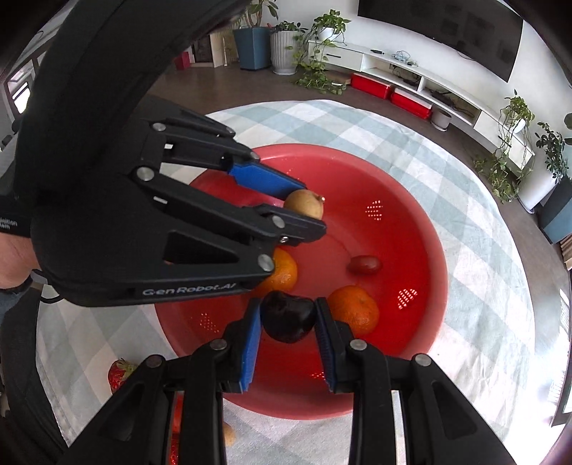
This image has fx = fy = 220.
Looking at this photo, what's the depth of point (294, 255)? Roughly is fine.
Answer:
7 in or so.
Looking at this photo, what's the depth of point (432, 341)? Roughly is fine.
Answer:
4 in or so.
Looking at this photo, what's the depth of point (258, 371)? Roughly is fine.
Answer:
4 in or so.
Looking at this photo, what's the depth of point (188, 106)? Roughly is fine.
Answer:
54 in or so.
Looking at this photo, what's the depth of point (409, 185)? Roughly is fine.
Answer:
9 in or so.
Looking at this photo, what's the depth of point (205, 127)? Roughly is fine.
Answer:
4 in or so.
